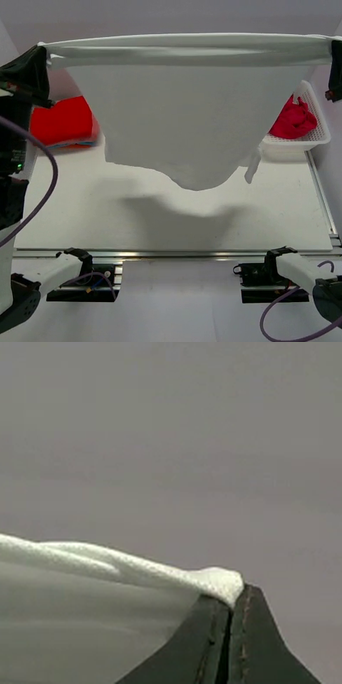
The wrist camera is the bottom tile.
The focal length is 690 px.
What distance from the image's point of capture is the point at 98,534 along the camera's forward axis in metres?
0.792

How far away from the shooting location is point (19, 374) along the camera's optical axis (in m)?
0.760

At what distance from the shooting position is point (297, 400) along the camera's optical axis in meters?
0.676

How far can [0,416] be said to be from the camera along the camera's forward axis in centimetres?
78.2

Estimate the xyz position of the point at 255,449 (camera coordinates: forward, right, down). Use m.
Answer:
(0.705, 0.089, -0.066)

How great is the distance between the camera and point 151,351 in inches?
27.86

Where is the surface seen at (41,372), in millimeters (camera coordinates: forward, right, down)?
(752, -135, -149)

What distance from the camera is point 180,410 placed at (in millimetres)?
717

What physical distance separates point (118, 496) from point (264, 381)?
20.9cm

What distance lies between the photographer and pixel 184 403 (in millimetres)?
713

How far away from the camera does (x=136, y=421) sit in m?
0.736

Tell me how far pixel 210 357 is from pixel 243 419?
7.1 centimetres

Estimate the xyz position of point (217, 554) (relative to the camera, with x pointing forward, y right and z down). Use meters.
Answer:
(0.755, 0.052, 0.045)

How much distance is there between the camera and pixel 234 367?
685 millimetres
